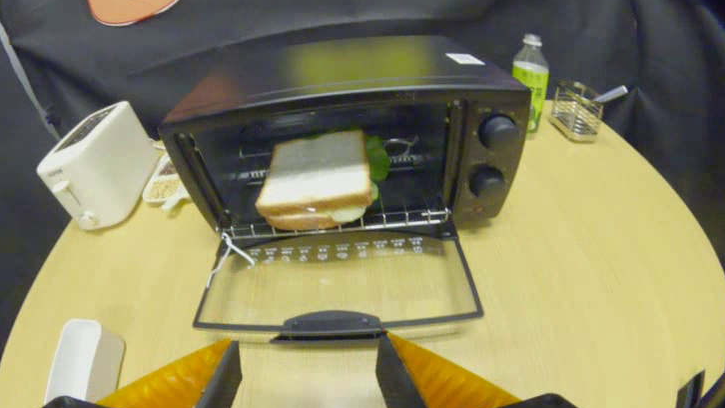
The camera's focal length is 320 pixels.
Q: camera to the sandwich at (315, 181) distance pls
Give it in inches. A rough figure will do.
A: 11
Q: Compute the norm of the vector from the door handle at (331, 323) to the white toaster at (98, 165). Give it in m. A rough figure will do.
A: 0.41
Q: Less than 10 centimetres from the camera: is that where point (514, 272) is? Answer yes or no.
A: No.
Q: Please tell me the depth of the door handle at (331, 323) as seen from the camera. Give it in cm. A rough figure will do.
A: 25
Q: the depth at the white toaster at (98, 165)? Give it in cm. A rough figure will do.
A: 34
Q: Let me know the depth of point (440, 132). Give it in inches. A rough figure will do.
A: 11
